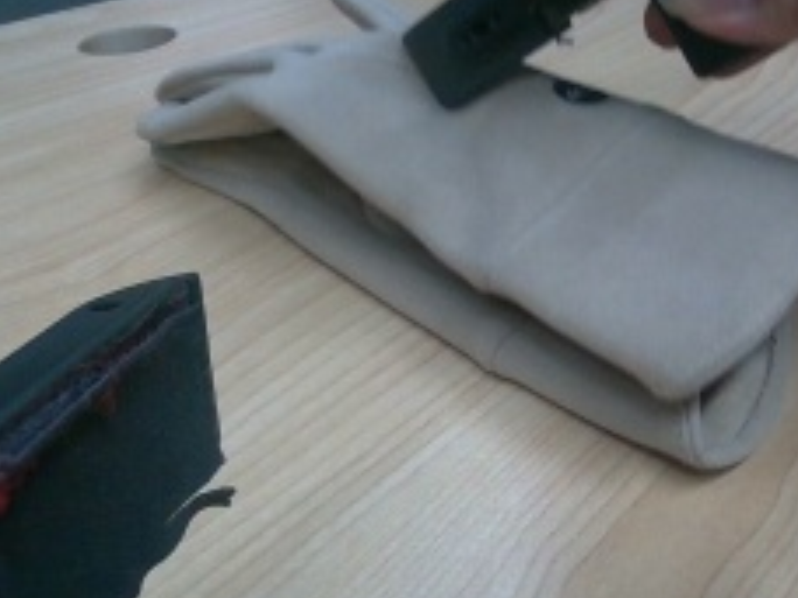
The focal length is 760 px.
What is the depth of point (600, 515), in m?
0.157
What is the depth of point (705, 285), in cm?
16.9
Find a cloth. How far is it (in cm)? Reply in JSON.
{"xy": [589, 236], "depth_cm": 17.9}
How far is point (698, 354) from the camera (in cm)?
16.1
